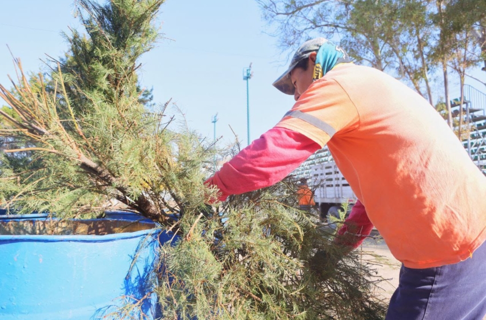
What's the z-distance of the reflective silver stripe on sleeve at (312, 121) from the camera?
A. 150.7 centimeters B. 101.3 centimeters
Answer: A
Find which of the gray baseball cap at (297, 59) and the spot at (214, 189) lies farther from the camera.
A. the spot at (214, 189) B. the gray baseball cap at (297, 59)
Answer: B
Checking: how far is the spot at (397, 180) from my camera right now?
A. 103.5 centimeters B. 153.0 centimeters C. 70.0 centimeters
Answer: B
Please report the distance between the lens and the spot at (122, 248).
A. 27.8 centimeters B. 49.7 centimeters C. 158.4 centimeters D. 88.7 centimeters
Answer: C
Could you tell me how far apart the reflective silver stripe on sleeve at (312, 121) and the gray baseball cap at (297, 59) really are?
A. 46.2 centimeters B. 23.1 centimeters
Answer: A
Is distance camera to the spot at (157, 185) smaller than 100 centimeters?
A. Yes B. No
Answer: B
